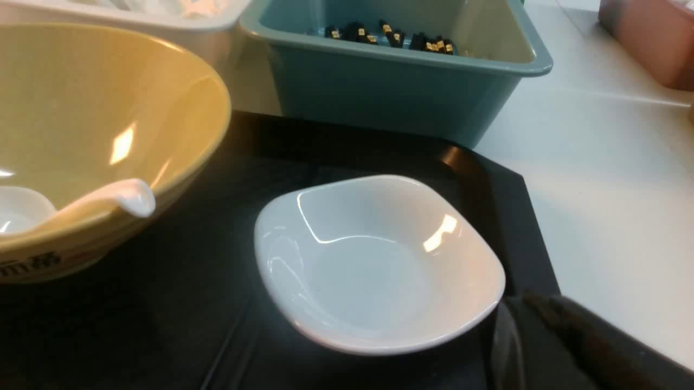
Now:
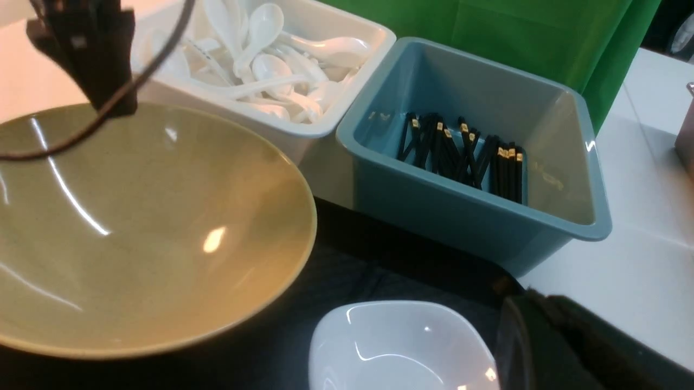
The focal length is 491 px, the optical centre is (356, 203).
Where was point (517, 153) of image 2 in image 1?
[446, 44]
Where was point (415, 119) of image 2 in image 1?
[335, 31]
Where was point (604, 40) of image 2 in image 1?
out of view
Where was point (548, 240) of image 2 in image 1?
[494, 94]
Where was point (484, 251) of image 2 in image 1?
[431, 126]
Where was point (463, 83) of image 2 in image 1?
out of view
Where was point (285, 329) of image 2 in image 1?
[229, 237]
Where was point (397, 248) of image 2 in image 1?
[339, 145]
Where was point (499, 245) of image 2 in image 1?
[443, 114]
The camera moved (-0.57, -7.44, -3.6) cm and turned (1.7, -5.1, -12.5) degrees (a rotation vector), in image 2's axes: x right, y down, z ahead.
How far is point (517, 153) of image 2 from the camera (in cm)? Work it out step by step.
Match in image 1: (446, 44)
Lens distortion: small
Without the rotation = (446, 44) rotated by (-1.7, 5.1, 12.5) degrees = (522, 85)
Shift in y = 85 - 153 = -68 px
Pixels from centre = 85 - 203 = -118 px
Depth = (focal length · move down - pixels from centre · move ahead) / shift = (491 · (-7.44) - (-118) · (-3.6)) / (-68) = (-3653.04 - 424.8) / (-68) = -4077.84 / (-68) = 60.0 cm
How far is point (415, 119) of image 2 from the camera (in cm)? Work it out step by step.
Match in image 1: (335, 31)
Lens distortion: small
Without the rotation = (335, 31) rotated by (-1.7, 5.1, 12.5) degrees = (414, 51)
Shift in y = 51 - 119 = -68 px
Pixels from centre = 51 - 203 = -152 px
Depth = (focal length · move down - pixels from centre · move ahead) / shift = (491 · (-7.44) - (-152) · (-3.6)) / (-68) = (-3653.04 - 547.2) / (-68) = -4200.24 / (-68) = 61.8 cm
